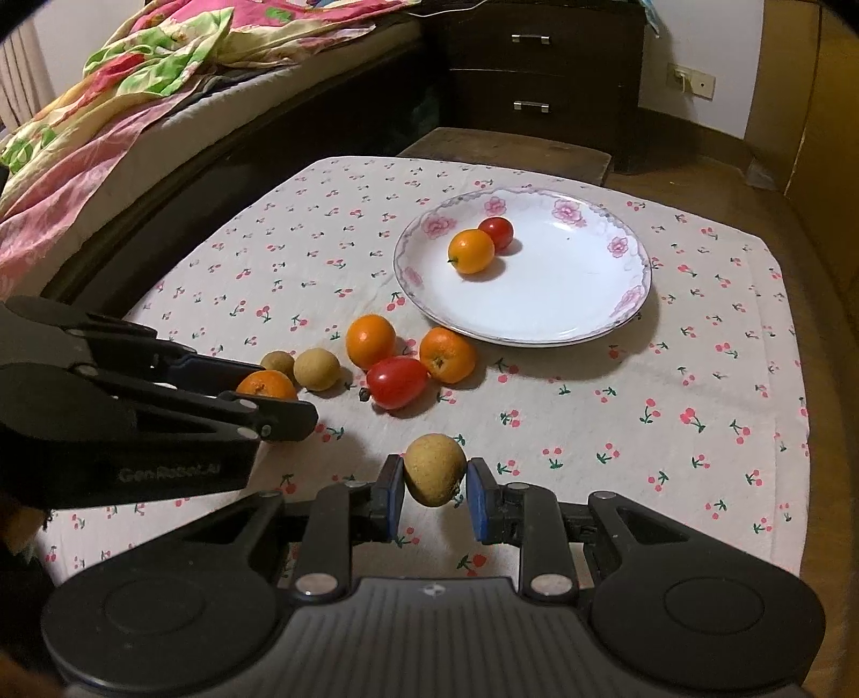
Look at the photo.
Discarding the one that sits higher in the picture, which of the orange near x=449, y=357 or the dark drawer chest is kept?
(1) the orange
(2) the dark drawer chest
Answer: 1
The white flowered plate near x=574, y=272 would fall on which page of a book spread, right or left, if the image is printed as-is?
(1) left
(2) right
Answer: 2
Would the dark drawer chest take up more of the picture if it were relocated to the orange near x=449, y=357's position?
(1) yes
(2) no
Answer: 1
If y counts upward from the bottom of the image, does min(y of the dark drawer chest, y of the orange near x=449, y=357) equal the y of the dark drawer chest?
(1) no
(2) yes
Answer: 1
